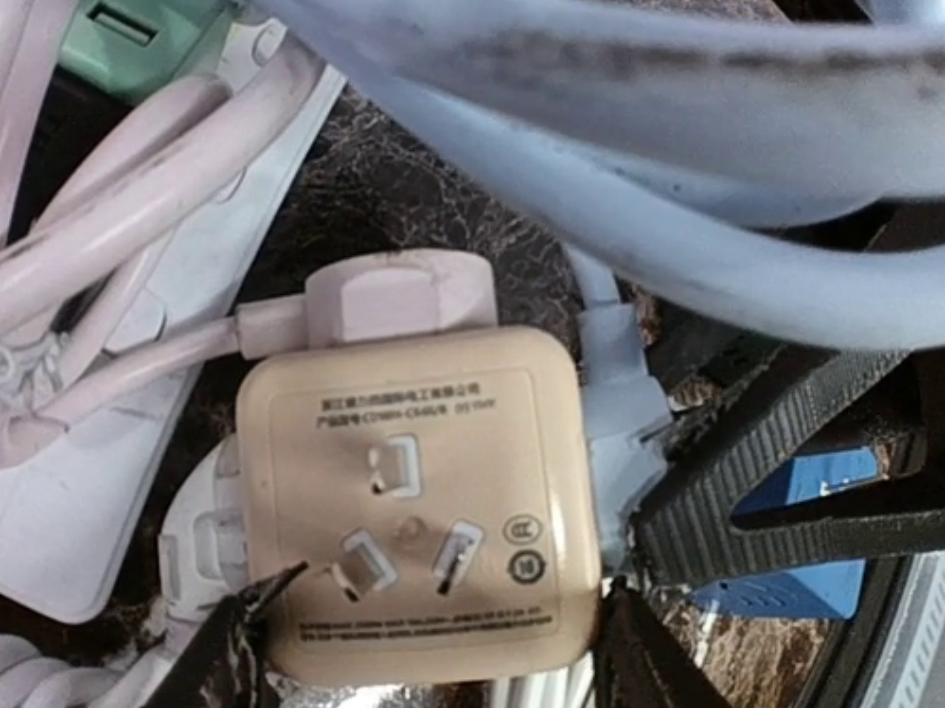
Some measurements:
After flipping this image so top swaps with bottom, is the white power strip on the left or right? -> Left
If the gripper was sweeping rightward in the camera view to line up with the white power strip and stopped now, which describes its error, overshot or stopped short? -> Overshot
